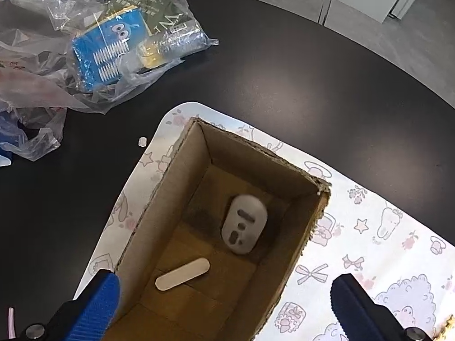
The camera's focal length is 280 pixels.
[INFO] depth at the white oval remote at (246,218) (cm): 26.3
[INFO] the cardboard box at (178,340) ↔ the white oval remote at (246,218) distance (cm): 14.6
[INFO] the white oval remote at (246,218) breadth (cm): 3.8
